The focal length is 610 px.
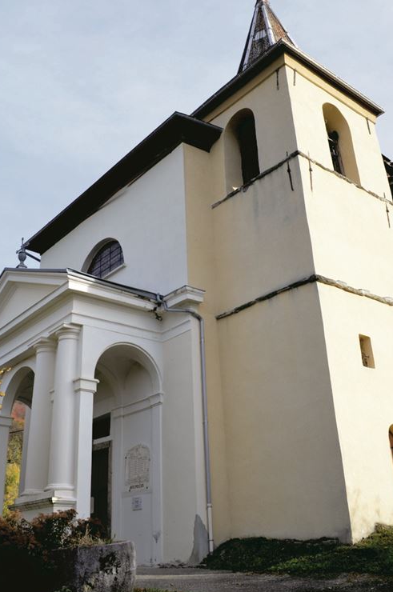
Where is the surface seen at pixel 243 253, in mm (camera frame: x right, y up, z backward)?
(1030, 940, -13410)

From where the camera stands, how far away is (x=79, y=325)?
1210 cm

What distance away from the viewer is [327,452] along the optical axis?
1031 cm

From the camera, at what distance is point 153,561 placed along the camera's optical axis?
11865mm

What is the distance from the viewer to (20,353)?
13777 millimetres

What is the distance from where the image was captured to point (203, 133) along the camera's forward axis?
15.2 meters

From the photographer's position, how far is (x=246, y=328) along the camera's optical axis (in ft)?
41.6

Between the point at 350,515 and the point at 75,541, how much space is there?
4.66m

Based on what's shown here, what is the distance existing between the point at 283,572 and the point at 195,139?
10000 millimetres

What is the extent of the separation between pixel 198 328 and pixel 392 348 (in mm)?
3943

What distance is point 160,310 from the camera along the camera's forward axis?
13.4 meters

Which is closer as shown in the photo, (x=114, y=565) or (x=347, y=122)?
(x=114, y=565)

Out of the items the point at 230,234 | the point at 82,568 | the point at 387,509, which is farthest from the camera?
the point at 230,234

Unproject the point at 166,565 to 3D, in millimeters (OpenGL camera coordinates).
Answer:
(-547, -4925, -11477)

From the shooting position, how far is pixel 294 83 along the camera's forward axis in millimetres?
13985

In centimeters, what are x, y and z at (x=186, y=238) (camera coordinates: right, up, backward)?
(-24, 129, -1379)

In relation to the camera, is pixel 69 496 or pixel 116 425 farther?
pixel 116 425

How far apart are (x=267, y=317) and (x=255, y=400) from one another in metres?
1.64

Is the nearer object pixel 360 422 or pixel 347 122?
pixel 360 422

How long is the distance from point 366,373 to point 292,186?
4.05 m

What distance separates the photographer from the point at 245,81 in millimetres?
14838

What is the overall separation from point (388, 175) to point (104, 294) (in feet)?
33.4

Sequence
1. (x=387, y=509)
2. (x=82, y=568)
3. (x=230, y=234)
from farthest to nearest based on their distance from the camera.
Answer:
(x=230, y=234)
(x=387, y=509)
(x=82, y=568)
